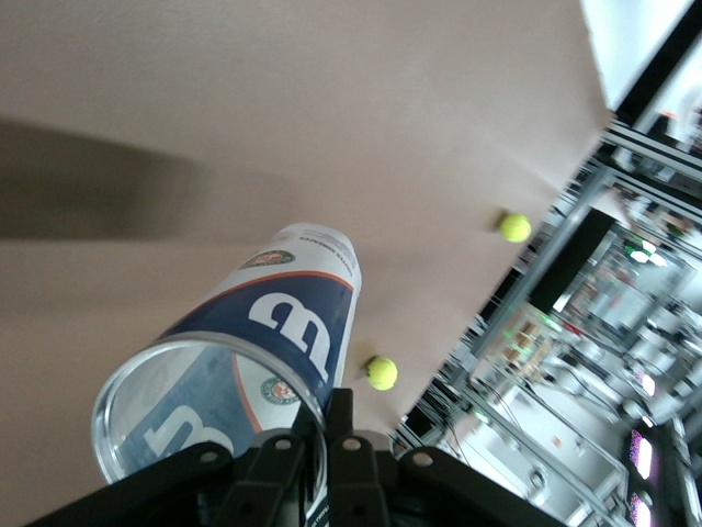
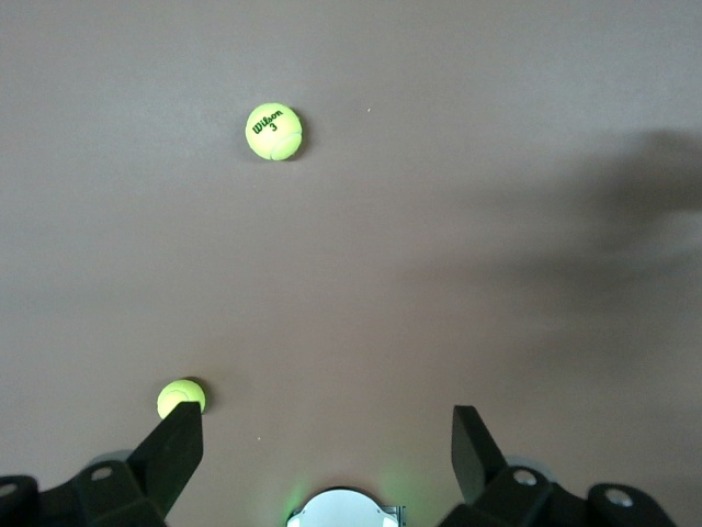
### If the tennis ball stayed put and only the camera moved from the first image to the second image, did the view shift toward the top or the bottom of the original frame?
the bottom

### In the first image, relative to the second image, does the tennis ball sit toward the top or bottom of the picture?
bottom

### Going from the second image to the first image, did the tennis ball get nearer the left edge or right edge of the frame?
right edge

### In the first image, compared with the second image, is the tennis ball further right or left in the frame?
right

